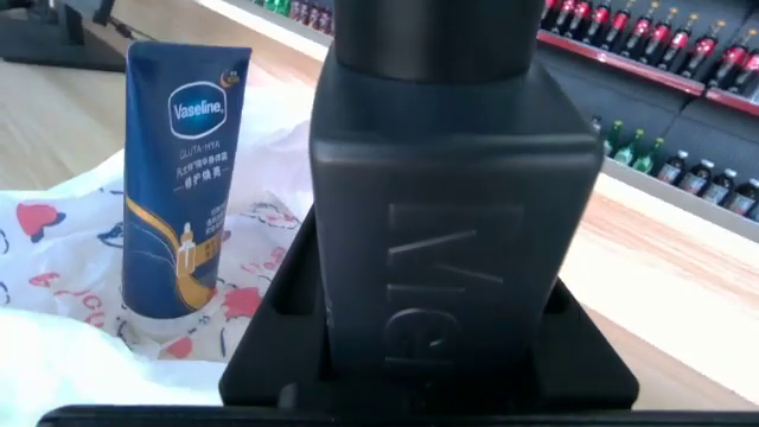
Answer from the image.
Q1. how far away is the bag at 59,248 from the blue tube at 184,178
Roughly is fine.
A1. 10 cm

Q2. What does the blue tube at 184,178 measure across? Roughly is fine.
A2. 6 cm

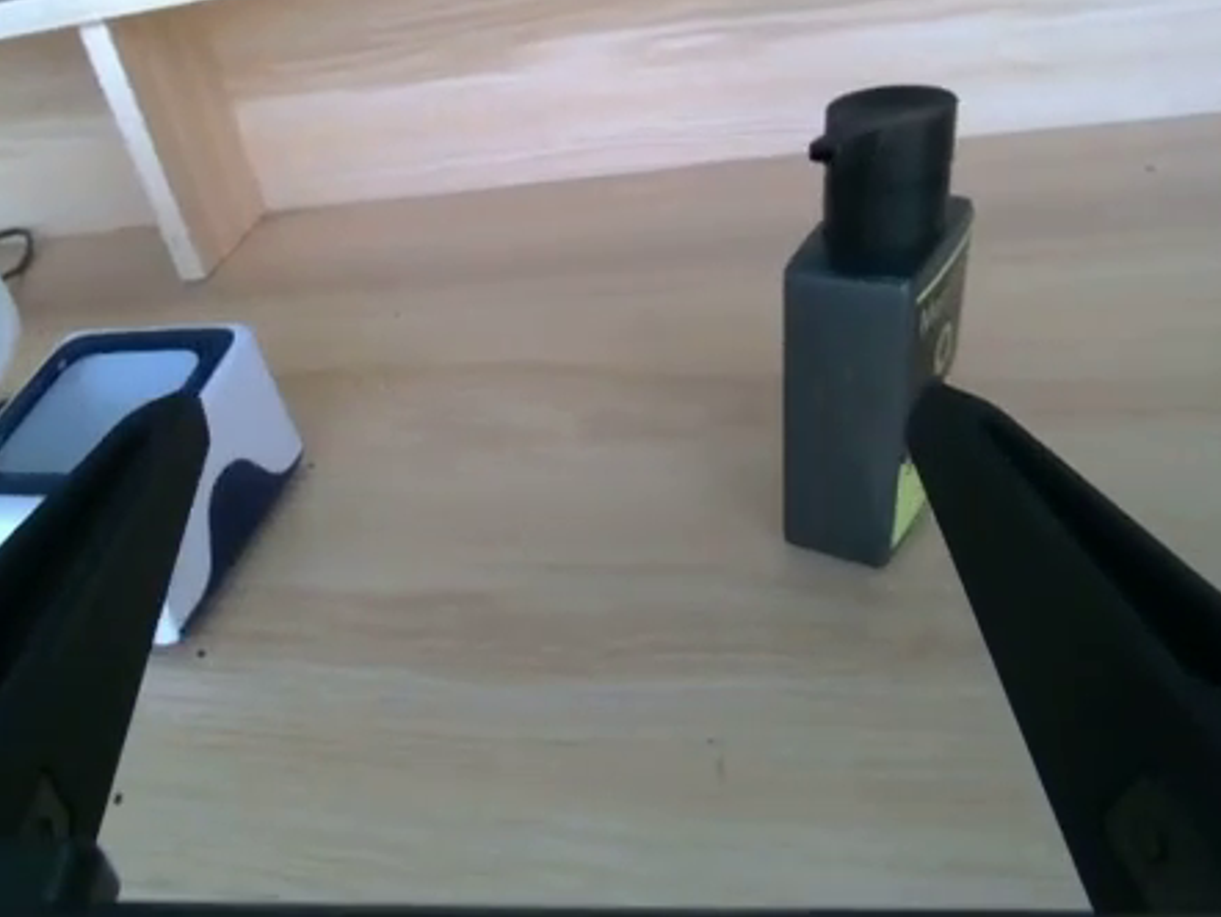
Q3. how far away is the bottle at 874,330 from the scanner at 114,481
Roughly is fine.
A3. 19 cm

